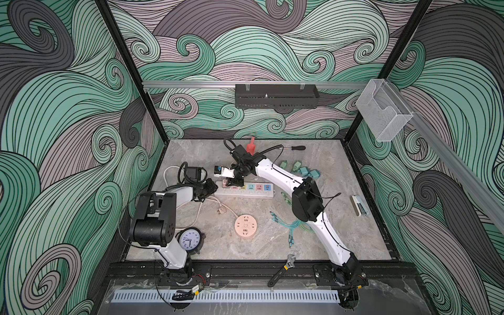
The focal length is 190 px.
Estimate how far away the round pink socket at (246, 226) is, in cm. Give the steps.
Actual span ≈ 10.4 cm
Opposite edges: (237, 217), (254, 234)
Apparent span = √((254 − 237)² + (234 − 217)²) = 24 px
Distance from the camera = focal length × actual span / apparent span = 190 × 10.4 / 24 = 82.3 cm
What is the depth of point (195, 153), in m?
1.166
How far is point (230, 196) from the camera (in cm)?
96.6
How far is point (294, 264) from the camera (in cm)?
77.2
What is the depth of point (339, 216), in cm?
91.1
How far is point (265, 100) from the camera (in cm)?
90.0
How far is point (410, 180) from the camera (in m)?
0.805
